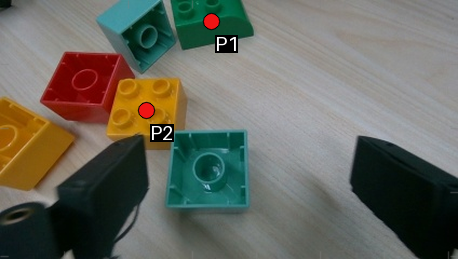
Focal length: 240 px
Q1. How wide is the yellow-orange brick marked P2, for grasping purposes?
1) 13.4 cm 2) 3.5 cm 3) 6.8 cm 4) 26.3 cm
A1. 2) 3.5 cm

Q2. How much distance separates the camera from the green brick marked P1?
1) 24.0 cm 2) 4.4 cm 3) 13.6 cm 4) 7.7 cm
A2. 3) 13.6 cm

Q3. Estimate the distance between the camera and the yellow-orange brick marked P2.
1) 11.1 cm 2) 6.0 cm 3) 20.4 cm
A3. 1) 11.1 cm

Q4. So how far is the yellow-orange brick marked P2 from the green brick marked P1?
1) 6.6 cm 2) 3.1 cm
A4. 1) 6.6 cm

